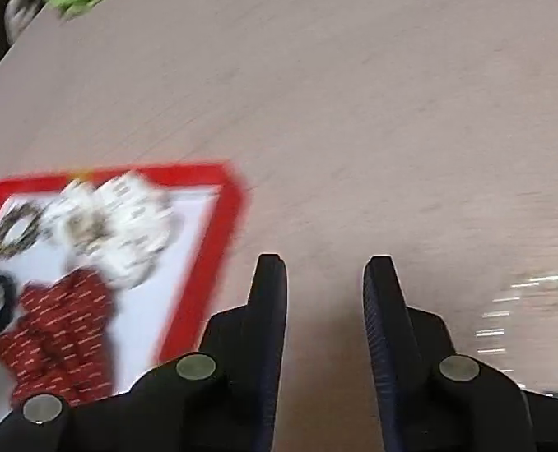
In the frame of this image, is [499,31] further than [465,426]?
Yes

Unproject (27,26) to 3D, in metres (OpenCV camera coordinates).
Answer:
(-0.451, -0.329, 0.761)

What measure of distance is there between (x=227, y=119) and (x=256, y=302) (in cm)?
28.3

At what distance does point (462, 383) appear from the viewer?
0.249ft

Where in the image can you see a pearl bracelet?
[556, 325]

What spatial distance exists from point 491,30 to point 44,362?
0.351 meters

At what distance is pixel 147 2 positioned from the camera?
56.9 centimetres

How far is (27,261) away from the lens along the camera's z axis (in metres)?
0.361

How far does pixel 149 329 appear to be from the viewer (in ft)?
0.915

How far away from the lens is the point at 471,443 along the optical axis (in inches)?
2.56

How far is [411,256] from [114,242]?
0.171 metres

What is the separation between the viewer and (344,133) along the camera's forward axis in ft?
1.019

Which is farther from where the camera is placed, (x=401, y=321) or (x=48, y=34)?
(x=48, y=34)

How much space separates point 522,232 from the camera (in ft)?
0.733

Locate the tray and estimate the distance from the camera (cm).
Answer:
(215, 255), 28.1 cm

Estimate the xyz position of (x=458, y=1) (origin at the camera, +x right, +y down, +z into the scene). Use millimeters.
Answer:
(136, -168, 339)

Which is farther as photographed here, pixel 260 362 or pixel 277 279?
pixel 277 279

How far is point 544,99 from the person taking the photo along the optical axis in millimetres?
257

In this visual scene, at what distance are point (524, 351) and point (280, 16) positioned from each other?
1.171 feet
